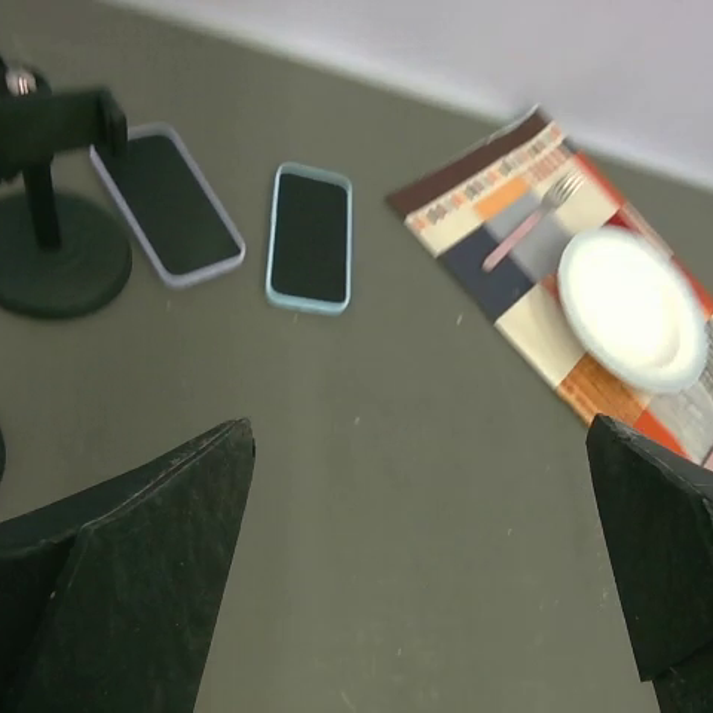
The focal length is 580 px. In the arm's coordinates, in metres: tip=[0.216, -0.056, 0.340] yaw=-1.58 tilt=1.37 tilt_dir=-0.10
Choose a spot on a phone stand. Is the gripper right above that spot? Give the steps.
Phone stand: at (45, 253)
Where the gripper would land: (235, 577)
Offset right in the picture ≈ -0.176 m
Offset up in the picture ≈ 0.216 m
Picture right, in the arm's axes = (cos(yaw), sin(yaw)) = (cos(-1.58), sin(-1.58)) = (-0.009, -1.000)
Picture up, in the arm's axes = (-sin(yaw), cos(yaw)) = (1.000, -0.009)
Move = offset right * picture right + offset up * picture up = -0.176 * (-0.009, -1.000) + 0.216 * (1.000, -0.009) = (0.218, 0.174) m
Target = tip + move = (0.216, -0.056) + (0.218, 0.174) = (0.434, 0.118) m
Distance to move = sqrt(0.218^2 + 0.174^2) = 0.279 m
Lined up (within 0.02 m)? 0.279 >= 0.02, so no
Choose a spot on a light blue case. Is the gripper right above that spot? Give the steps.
Light blue case: at (282, 300)
Where the gripper would land: (235, 577)
Offset right in the picture ≈ 0.006 m
Offset up in the picture ≈ 0.227 m
Picture right, in the arm's axes = (cos(yaw), sin(yaw)) = (cos(-1.58), sin(-1.58)) = (-0.009, -1.000)
Picture up, in the arm's axes = (-sin(yaw), cos(yaw)) = (1.000, -0.009)
Move = offset right * picture right + offset up * picture up = 0.006 * (-0.009, -1.000) + 0.227 * (1.000, -0.009) = (0.227, -0.008) m
Target = tip + move = (0.216, -0.056) + (0.227, -0.008) = (0.443, -0.064) m
Distance to move = sqrt(0.227^2 + (-0.008)^2) = 0.227 m
Lined up (within 0.02 m)? 0.227 >= 0.02, so no
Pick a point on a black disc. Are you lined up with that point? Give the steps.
Black disc: at (61, 282)
Where the gripper would land: (235, 577)
Offset right in the picture ≈ -0.160 m
Offset up in the picture ≈ 0.196 m
Picture right, in the arm's axes = (cos(yaw), sin(yaw)) = (cos(-1.58), sin(-1.58)) = (-0.009, -1.000)
Picture up, in the arm's axes = (-sin(yaw), cos(yaw)) = (1.000, -0.009)
Move = offset right * picture right + offset up * picture up = -0.160 * (-0.009, -1.000) + 0.196 * (1.000, -0.009) = (0.197, 0.158) m
Target = tip + move = (0.216, -0.056) + (0.197, 0.158) = (0.413, 0.102) m
Distance to move = sqrt(0.197^2 + 0.158^2) = 0.253 m
Lined up (within 0.02 m)? 0.253 >= 0.02, so no
